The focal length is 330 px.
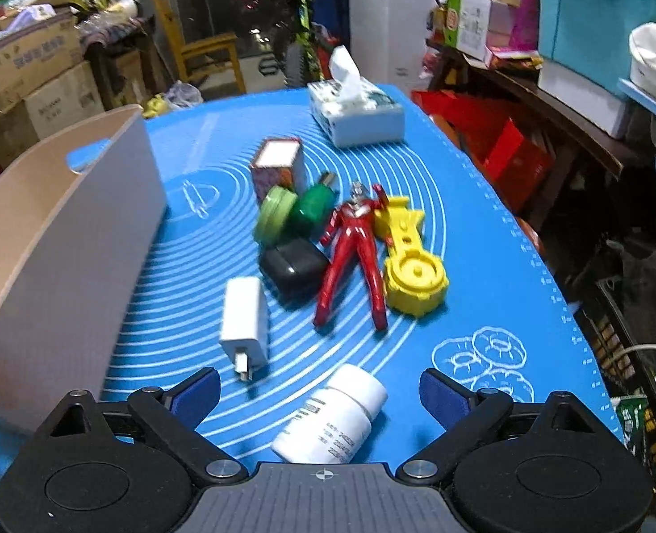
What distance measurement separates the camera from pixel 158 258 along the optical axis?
279 millimetres

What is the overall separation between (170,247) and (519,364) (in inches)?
12.01

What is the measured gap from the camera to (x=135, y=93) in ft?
4.214

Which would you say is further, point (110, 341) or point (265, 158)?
point (265, 158)

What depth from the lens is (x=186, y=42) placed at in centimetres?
196.9

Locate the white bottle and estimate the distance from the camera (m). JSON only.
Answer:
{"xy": [333, 417], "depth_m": 0.147}

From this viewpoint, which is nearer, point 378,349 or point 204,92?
point 378,349

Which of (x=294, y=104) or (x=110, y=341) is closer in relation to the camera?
(x=110, y=341)

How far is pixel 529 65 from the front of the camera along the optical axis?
0.647 m

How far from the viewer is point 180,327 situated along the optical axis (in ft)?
0.744

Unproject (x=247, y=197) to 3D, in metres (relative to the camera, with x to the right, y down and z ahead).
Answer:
(-0.082, -0.072, 0.331)

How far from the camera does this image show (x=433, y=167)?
0.356 metres

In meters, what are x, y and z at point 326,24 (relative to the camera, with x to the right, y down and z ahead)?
(-0.004, -1.544, 1.717)

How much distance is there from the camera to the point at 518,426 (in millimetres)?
76

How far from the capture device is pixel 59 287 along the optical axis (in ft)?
0.480

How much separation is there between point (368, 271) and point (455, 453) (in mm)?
172

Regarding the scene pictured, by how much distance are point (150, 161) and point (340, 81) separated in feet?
0.904

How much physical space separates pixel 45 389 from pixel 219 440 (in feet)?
0.361
